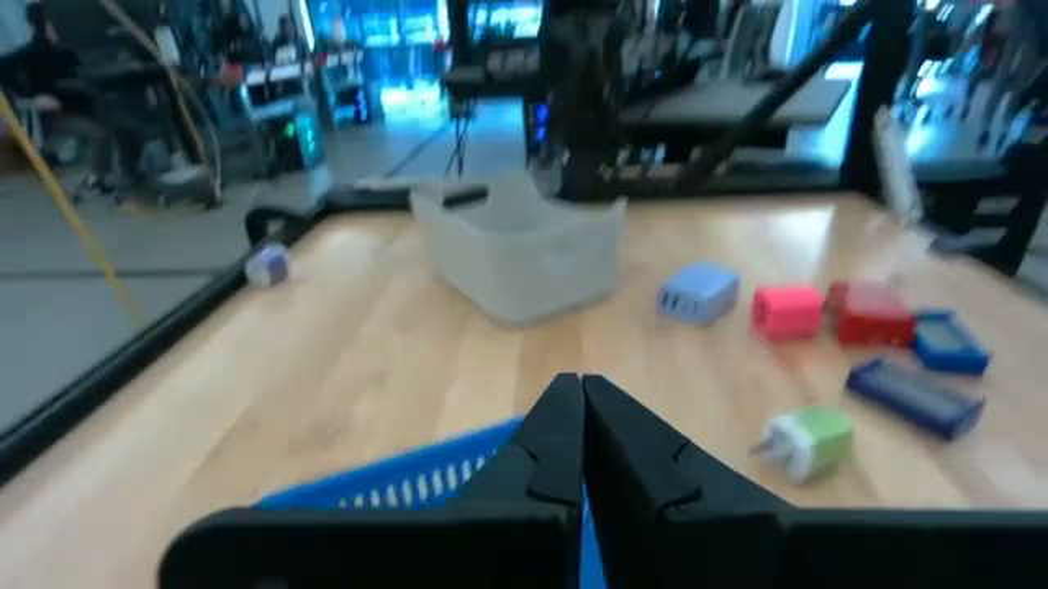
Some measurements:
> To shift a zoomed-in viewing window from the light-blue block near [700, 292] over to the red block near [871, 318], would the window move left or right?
right
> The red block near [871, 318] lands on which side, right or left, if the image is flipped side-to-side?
left
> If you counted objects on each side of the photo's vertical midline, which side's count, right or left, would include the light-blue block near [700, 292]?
right
